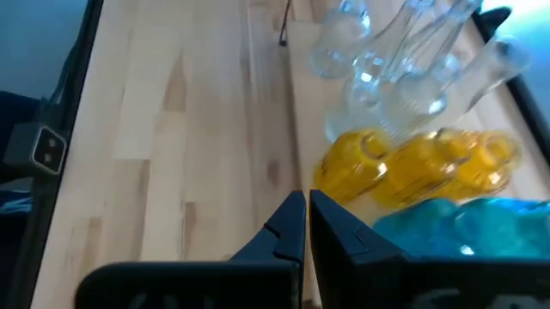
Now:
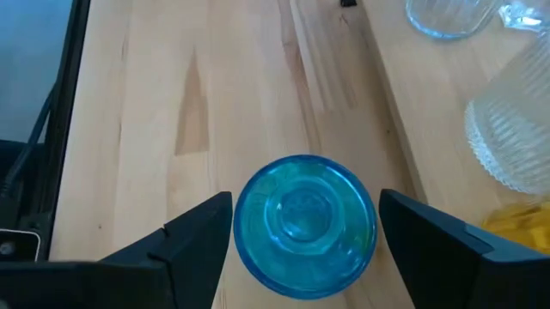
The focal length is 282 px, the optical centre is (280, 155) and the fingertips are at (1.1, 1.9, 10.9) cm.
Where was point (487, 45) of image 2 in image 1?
[344, 85]
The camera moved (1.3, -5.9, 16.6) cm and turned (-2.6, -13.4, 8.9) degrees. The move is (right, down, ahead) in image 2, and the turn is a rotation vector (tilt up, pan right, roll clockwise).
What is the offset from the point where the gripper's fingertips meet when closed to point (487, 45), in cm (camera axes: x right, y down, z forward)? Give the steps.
In image 1: (344, 85)
Lens distortion: small
With the camera's turn undone = (344, 85) rotated by (2.6, 13.4, -8.9) degrees = (406, 49)
Parallax in x = 406 - 487 = -81 px
Pixels from centre = 406 - 280 = 126 px
Depth = (focal length * move right - pixels from centre * move ahead) / parallax = (282 * 1.3 - 126 * 16.6) / (-81) = (366.6 - 2091.6) / (-81) = -1725 / (-81) = 21.3 cm
Right of the camera ≈ 15.9 cm
Down from the camera ≈ -8.3 cm
From the fingertips = (right, down, depth) - fingertips = (15.9, -8.3, 21.3) - (1.1, 1.9, 10.9) = (14.8, -10.2, 10.4) cm
Between the fingers? no
